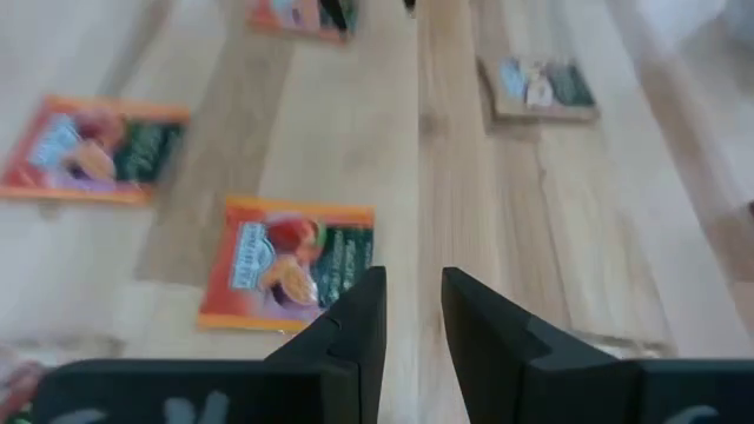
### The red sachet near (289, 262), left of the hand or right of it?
left

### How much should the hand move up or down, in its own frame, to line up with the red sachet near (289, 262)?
down by 2.9 cm

